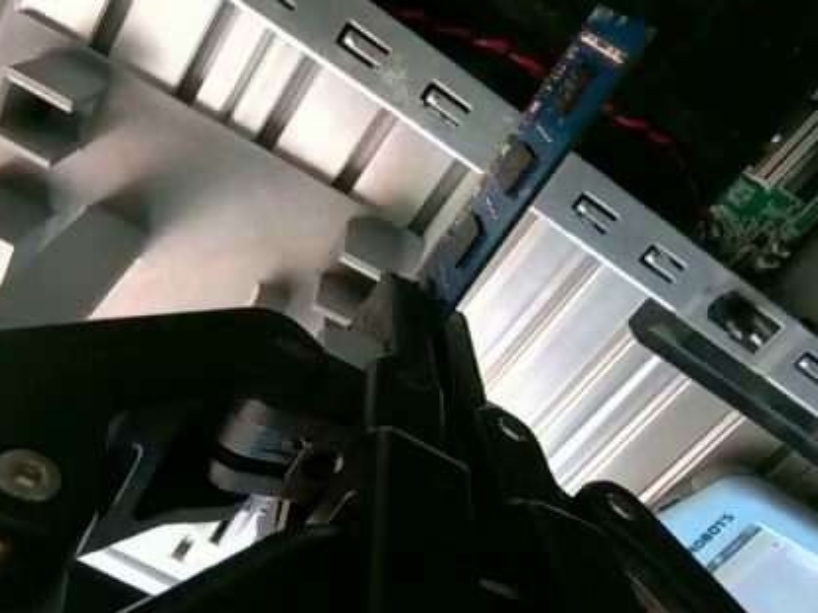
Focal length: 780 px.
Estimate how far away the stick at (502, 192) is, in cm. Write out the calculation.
True span ≈ 6.0 cm
Edges: (435, 288), (625, 19)
Span in the image = √((625 - 435)² + (288 - 19)²) = 329 px
Depth = focal length · true span / span in the image = 780 · 6.0 / 329 = 14.2 cm
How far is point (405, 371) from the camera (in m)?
0.128
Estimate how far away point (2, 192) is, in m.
0.353
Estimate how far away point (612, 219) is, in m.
0.186
